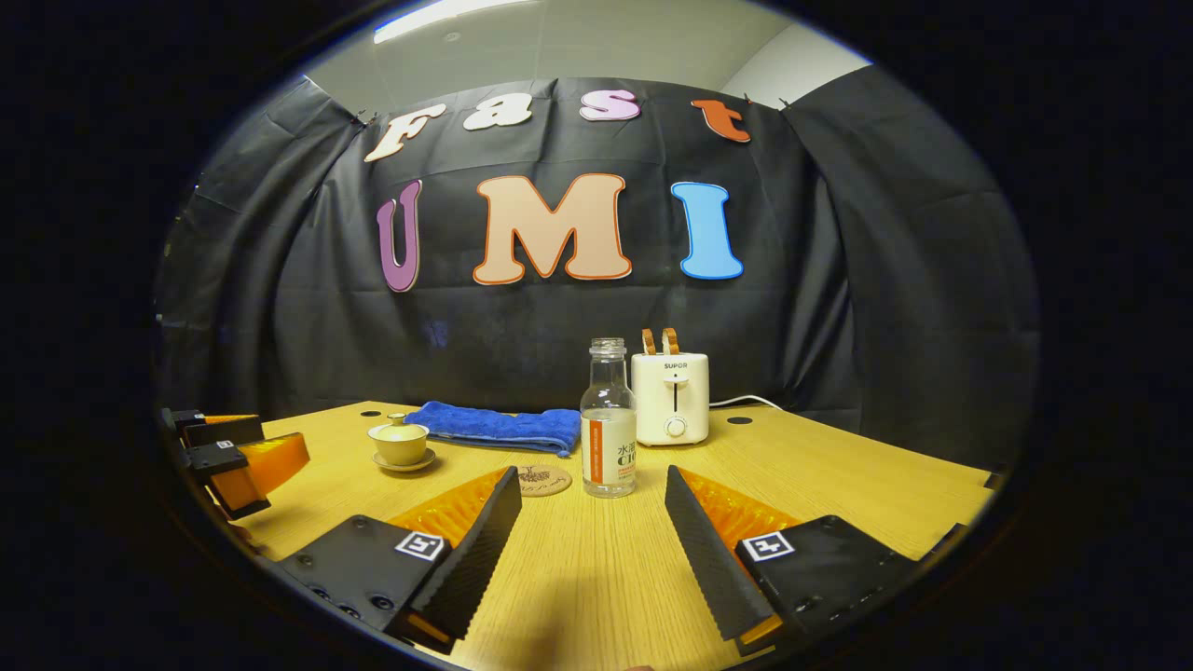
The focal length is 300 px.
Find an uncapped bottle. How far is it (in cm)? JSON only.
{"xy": [608, 419], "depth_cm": 30.7}
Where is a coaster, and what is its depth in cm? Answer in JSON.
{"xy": [543, 481], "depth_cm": 34.8}
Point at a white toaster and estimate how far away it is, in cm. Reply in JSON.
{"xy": [670, 398], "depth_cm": 46.5}
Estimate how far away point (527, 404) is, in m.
0.730
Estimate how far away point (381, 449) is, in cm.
30.5
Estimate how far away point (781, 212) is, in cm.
66.5
